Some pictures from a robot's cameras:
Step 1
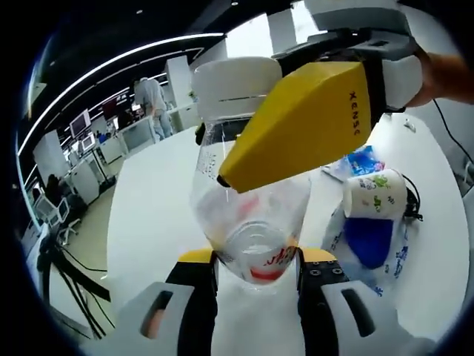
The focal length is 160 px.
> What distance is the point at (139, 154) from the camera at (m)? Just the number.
0.612
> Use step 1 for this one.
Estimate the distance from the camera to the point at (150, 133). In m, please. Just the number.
1.586
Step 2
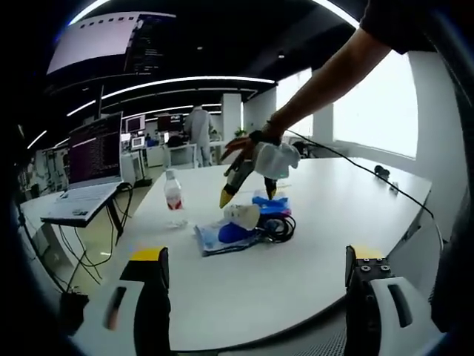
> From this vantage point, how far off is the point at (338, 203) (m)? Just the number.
0.568
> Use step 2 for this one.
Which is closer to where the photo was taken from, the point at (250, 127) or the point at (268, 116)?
point at (268, 116)
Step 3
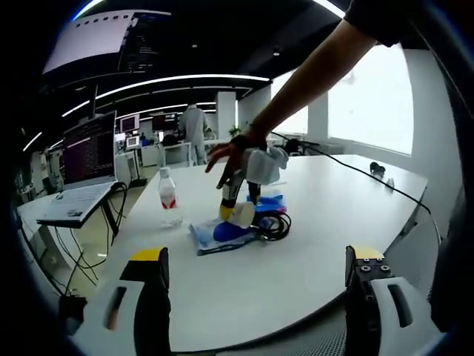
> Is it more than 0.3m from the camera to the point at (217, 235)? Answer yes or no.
yes
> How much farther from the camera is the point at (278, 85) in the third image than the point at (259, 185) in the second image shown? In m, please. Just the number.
3.140
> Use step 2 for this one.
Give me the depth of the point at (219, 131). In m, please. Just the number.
5.956
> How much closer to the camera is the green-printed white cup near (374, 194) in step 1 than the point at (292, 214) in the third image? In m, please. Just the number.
0.349
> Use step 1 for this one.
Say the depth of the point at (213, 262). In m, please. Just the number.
0.087
